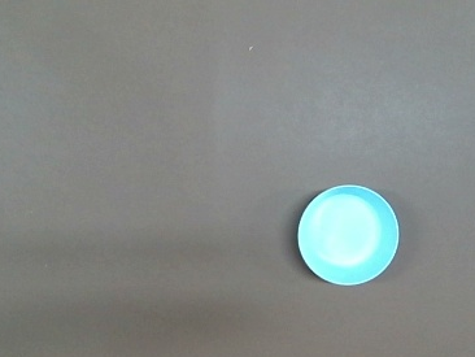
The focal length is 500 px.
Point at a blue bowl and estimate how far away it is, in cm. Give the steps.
Pixel: (349, 229)
Endpoints: (348, 184), (348, 284)
Size in pixels = 284 − 184 = 100 px
Real size ≈ 12.3 cm
Depth = focal length × real size / size in pixels = 500 × 12.3 / 100 = 61.5 cm
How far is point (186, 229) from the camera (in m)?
0.640
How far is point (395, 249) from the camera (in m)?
0.612
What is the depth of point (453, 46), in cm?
61.3
